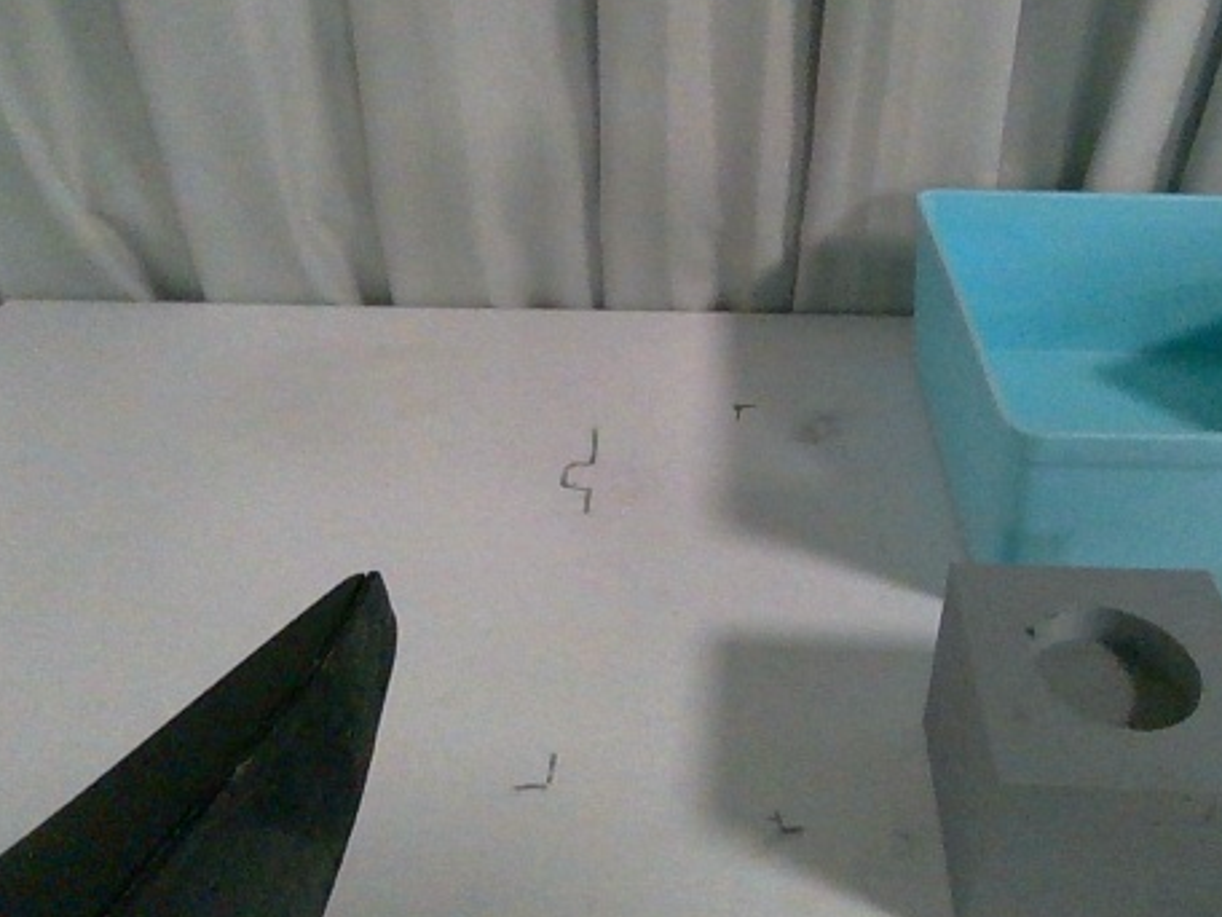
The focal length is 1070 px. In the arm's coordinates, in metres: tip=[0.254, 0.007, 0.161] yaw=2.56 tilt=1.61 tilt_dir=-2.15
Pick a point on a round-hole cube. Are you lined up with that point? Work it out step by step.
Round-hole cube: at (1105, 786)
Spot straight below the gripper: below the image
Gap right in the image ≈ 0.107 m
Gap up in the image ≈ 0.122 m
Image right, in the arm's axes = (cos(yaw), sin(yaw)) = (cos(2.56), sin(2.56)) = (-0.836, 0.549)
Image up, in the arm's axes = (-sin(yaw), cos(yaw)) = (-0.549, -0.836)
Move = gap right · image right + gap up · image up = 0.107 · (-0.836, 0.549) + 0.122 · (-0.549, -0.836) = (-0.156, -0.043) m
Goal = tip + move = (0.254, 0.007) + (-0.156, -0.043) = (0.098, -0.036) m
Distance to move = √((-0.156)² + (-0.043)²) = 0.162 m
Lined up (within 0.02 m)? 0.162 ≥ 0.02, so no
